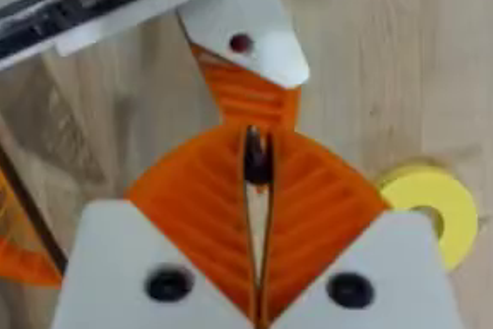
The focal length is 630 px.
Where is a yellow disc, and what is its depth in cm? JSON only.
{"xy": [421, 185], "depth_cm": 45.4}
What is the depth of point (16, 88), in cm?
41.7
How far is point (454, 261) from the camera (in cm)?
47.1
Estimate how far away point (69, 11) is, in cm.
22.3
